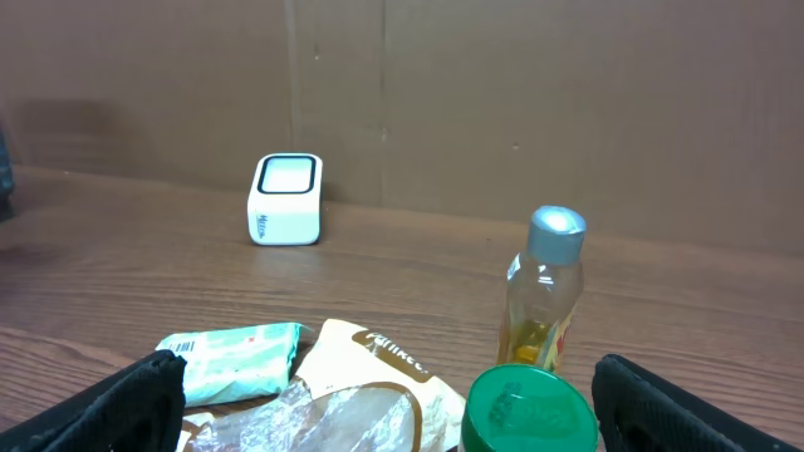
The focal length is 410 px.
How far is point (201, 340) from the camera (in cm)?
33.3
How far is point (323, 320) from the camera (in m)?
0.393
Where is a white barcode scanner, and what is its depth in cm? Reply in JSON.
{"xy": [285, 186], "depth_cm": 52.6}
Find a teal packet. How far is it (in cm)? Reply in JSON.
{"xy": [239, 358], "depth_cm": 31.2}
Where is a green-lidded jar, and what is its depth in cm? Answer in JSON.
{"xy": [529, 413], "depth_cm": 20.6}
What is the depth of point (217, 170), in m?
0.703
